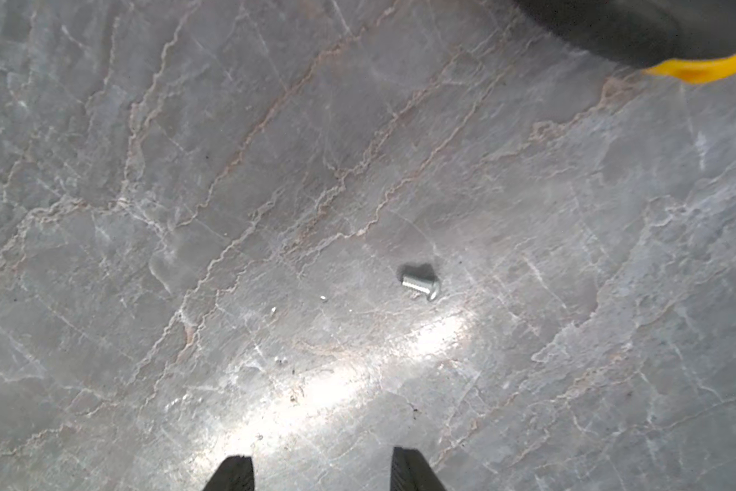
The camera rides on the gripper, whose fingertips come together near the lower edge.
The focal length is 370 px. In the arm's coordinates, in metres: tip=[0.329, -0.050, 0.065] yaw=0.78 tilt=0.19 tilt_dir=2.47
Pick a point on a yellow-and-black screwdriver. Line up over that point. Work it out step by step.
Yellow-and-black screwdriver: pixel (682, 14)
Going straight down, the gripper lands at: (328, 364)
Offset right in the image ≈ 0.085 m
Offset up in the image ≈ 0.106 m
Image right, in the arm's axes = (cos(yaw), sin(yaw)) = (cos(0.78), sin(0.78)) = (0.711, 0.703)
Image up, in the arm's axes = (-sin(yaw), cos(yaw)) = (-0.703, 0.711)
Move = offset right × image right + offset up × image up = 0.085 × (0.711, 0.703) + 0.106 × (-0.703, 0.711) = (-0.014, 0.135) m
New position = tip + move = (0.329, -0.050) + (-0.014, 0.135) = (0.315, 0.085) m
Length of the move = √((-0.014)² + 0.135²) = 0.136 m
Lined up before moving (within 0.02 m)? 0.136 ≥ 0.02, so no
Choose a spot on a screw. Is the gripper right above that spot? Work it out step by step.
Screw: pixel (427, 286)
Going straight down, the gripper lands at: (328, 364)
Offset right in the image ≈ 0.037 m
Offset up in the image ≈ 0.033 m
Image right, in the arm's axes = (cos(yaw), sin(yaw)) = (cos(0.78), sin(0.78)) = (0.711, 0.703)
Image up, in the arm's axes = (-sin(yaw), cos(yaw)) = (-0.703, 0.711)
Move = offset right × image right + offset up × image up = 0.037 × (0.711, 0.703) + 0.033 × (-0.703, 0.711) = (0.003, 0.049) m
New position = tip + move = (0.329, -0.050) + (0.003, 0.049) = (0.332, -0.001) m
Length of the move = √(0.003² + 0.049²) = 0.049 m
Lined up (within 0.02 m)? 0.049 ≥ 0.02, so no
